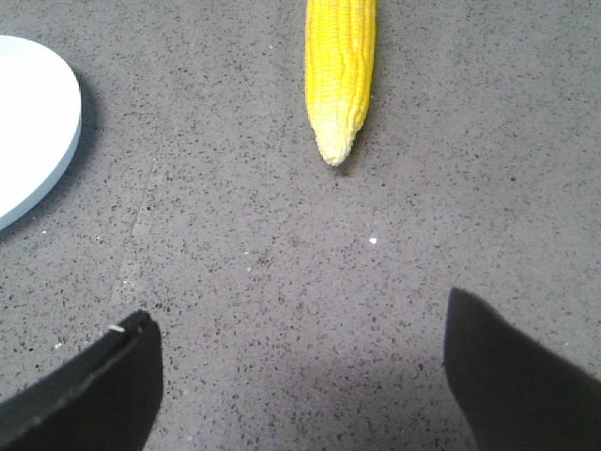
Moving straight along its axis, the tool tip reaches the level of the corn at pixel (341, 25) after 238 mm.
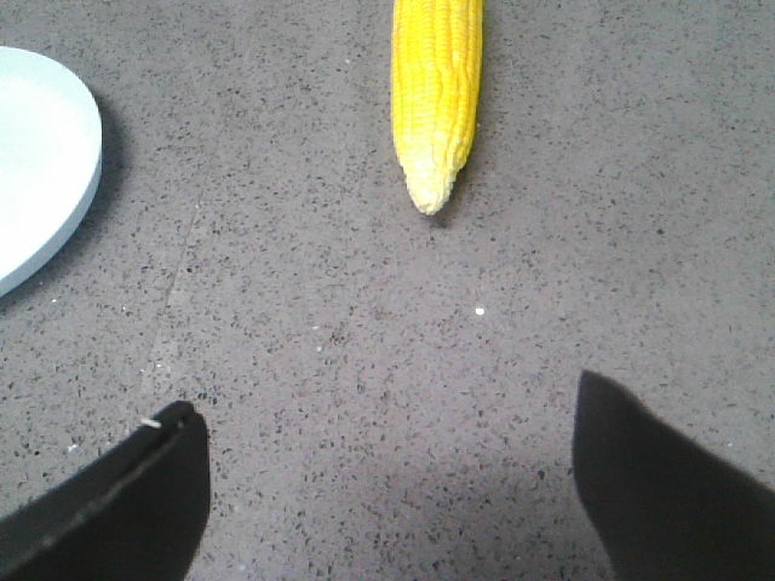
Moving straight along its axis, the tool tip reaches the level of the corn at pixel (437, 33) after 238 mm.
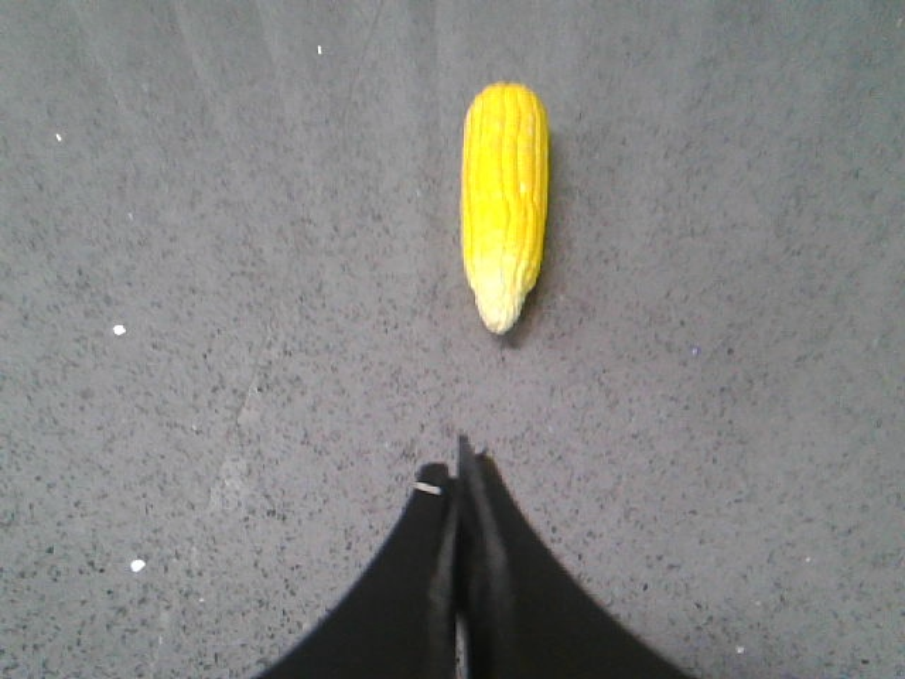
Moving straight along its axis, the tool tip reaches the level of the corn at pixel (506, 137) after 306 mm.
